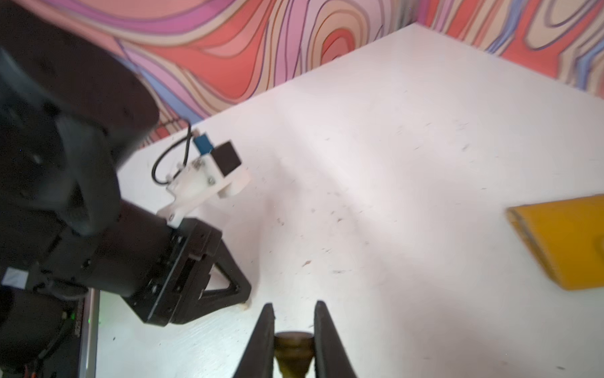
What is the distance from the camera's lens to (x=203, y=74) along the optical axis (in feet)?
1.428

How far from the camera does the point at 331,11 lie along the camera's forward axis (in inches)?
18.74

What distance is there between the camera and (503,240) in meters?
0.245

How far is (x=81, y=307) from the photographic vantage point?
254mm

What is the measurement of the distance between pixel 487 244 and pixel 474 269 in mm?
33

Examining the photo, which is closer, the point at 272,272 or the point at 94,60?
the point at 94,60

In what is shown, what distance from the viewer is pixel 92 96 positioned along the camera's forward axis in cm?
8.7

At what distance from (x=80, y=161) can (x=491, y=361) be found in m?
0.309

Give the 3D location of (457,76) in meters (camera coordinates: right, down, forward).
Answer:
(0.277, -0.186, 0.406)

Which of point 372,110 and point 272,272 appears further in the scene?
point 372,110

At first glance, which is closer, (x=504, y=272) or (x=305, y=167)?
(x=504, y=272)

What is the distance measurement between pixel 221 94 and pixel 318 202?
1.092 feet

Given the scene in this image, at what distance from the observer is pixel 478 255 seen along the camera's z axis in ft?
0.789

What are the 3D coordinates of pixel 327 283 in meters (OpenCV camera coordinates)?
(0.026, 0.094, 0.242)

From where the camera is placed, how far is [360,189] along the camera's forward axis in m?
0.302

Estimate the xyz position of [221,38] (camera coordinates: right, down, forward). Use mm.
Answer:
(-152, -263, 413)

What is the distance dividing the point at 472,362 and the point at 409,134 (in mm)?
260

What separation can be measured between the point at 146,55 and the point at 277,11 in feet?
0.826

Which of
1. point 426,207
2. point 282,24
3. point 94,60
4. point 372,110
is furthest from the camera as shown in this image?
point 282,24

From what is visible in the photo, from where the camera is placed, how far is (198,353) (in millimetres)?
220

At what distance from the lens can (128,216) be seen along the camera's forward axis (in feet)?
0.472

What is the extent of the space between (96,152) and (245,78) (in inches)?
17.31

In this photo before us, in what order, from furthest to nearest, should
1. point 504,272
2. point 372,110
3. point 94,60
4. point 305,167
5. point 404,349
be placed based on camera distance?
point 372,110 > point 305,167 > point 504,272 > point 404,349 > point 94,60
